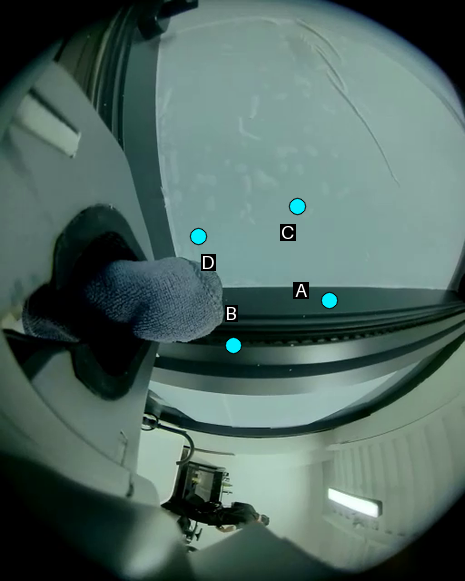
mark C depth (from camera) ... 12 cm
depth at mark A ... 14 cm
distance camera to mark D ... 15 cm
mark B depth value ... 11 cm
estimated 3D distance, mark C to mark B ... 15 cm
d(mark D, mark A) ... 17 cm
